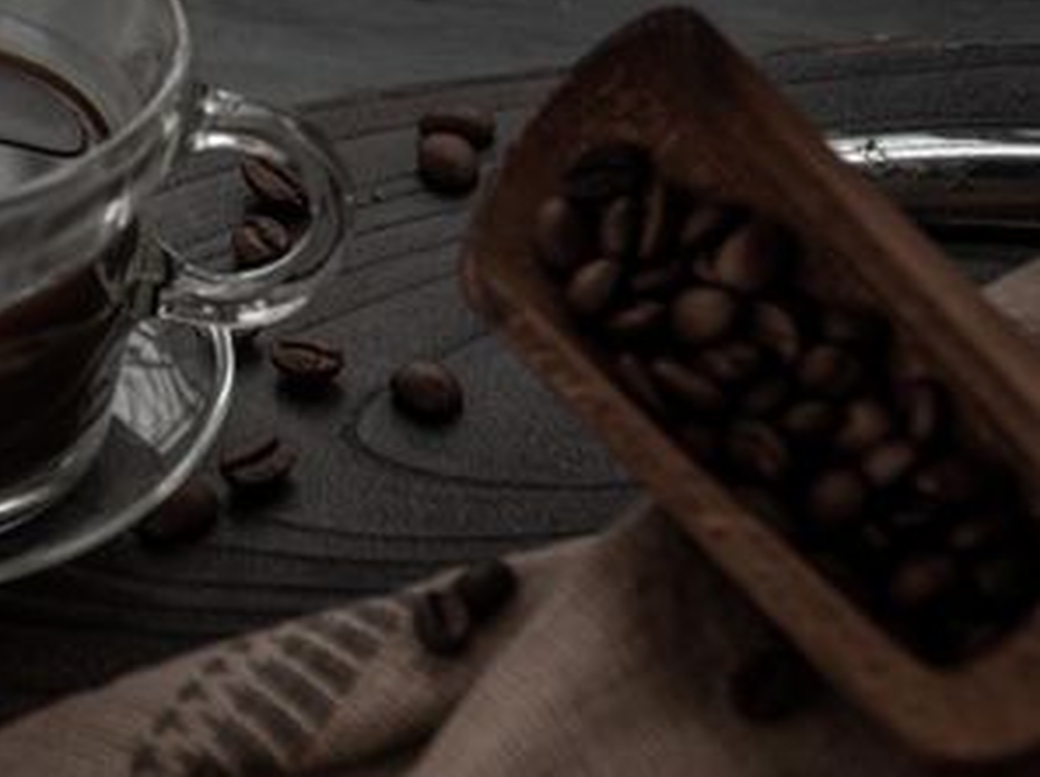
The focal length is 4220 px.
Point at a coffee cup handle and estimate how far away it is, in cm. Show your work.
Location: (302, 253)
Opposite edges: (239, 327), (281, 113)
Apparent size = √((281 − 239)² + (327 − 113)²) = 218 px
Actual size ≈ 3.1 cm
Distance from the camera = focal length × actual size / apparent size = 4220 × 3.1 / 218 = 60.0 cm
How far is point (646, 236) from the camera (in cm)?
58.5
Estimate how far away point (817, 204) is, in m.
0.585
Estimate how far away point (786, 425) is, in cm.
56.2
